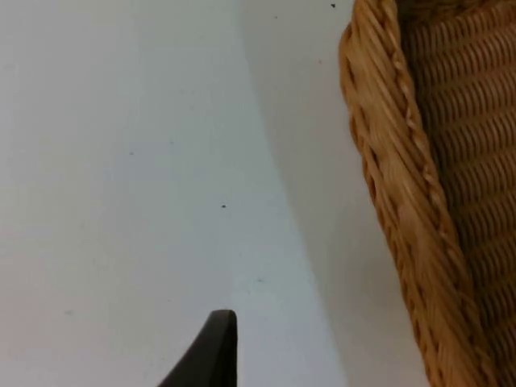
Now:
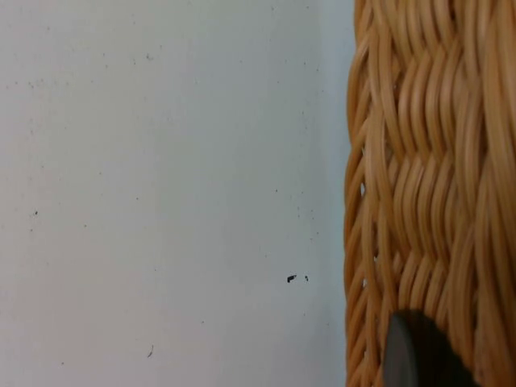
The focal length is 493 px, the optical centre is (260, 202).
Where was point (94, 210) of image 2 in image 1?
out of view
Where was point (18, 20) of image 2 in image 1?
[160, 297]
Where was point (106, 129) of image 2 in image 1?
[255, 359]
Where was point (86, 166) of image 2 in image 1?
out of view
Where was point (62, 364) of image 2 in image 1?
out of view
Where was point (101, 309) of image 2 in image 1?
out of view
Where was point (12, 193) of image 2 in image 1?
out of view
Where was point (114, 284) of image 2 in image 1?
out of view
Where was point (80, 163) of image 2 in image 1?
out of view
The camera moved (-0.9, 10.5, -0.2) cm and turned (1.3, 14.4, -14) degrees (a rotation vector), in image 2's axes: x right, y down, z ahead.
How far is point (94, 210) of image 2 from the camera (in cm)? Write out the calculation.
In image 1: out of view, so can't triangulate
Estimated depth ≈ 22.7 cm
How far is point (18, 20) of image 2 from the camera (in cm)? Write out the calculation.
In image 1: (160, 297)
Lens distortion: small
Without the rotation = (160, 297) rotated by (-1.3, -14.4, 14) degrees = (-3, 272)
Parallax in y = 272 − 20 = 252 px
Pixels from centre = 272 − 202 = 70 px
Depth = (focal length × move down − pixels from centre × move ahead) / parallax = (493 × 10.5 − 70 × (-0.2)) / 252 = (5176.5 − (-14)) / 252 = 5190.5 / 252 = 20.6 cm
